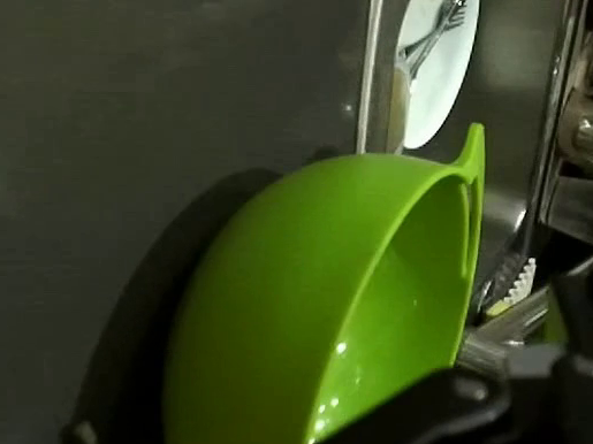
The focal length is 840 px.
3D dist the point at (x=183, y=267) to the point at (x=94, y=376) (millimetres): 56
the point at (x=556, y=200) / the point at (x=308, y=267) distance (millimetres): 884
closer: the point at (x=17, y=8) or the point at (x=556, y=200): point at (x=17, y=8)
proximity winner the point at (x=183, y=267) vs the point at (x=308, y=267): point at (x=308, y=267)
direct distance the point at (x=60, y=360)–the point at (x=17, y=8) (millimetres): 121
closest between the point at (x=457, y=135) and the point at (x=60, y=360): point at (x=60, y=360)
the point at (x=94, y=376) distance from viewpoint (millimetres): 326
